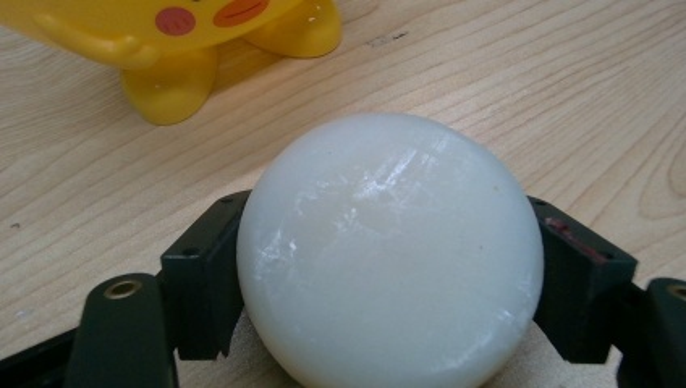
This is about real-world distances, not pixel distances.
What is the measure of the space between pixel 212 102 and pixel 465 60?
0.332ft

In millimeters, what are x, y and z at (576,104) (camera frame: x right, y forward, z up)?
(87, 130, 34)

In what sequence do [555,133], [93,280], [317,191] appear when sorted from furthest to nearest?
1. [555,133]
2. [93,280]
3. [317,191]

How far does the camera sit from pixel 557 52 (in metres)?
0.143

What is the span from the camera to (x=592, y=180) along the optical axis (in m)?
0.116

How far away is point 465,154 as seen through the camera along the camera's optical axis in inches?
2.73

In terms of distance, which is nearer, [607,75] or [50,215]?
[50,215]

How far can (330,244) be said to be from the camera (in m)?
0.061

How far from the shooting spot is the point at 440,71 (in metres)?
0.139

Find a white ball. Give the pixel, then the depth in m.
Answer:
(389, 249), 0.060 m

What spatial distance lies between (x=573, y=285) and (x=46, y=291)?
0.138m

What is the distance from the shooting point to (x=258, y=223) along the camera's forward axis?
65 mm

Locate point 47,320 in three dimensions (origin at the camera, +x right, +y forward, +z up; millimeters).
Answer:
(-84, 99, -36)

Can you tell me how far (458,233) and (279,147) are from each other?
79 millimetres

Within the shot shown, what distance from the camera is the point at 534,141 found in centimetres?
12.3

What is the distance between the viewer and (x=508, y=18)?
0.152 meters

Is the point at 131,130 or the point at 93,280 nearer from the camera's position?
the point at 93,280

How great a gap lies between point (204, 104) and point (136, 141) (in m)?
0.028
